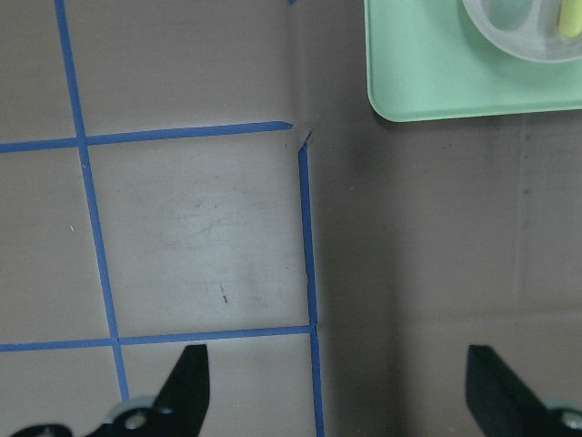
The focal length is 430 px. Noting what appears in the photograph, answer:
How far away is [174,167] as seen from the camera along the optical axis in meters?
0.47

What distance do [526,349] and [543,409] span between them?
0.48m

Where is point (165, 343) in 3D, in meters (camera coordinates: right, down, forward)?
(-0.161, 0.153, 0.517)

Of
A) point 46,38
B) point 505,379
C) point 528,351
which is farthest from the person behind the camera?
point 528,351

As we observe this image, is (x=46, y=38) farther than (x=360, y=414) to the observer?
No

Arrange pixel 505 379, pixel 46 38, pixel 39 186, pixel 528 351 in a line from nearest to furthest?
pixel 505 379, pixel 46 38, pixel 39 186, pixel 528 351

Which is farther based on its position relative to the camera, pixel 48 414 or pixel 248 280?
pixel 48 414

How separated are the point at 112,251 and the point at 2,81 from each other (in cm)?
21.6

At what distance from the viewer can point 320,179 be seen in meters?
0.47

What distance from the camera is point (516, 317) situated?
504 mm

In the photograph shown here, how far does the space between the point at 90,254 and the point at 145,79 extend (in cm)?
21.0

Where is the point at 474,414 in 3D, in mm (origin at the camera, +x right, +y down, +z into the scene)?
(54, 61, 131)

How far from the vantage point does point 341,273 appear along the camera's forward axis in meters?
0.50

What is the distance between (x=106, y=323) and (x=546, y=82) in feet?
1.86

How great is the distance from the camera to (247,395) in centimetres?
53.0

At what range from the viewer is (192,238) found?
0.49 meters

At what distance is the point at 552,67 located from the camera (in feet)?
1.46

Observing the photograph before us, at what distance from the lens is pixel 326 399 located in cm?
53.0

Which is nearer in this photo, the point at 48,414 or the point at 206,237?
the point at 206,237

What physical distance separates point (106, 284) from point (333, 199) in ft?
0.93

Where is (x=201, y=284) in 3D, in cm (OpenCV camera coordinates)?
(-11.4, 7.8, 50.1)

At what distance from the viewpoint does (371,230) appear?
0.48 metres

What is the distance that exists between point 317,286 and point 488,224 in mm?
207
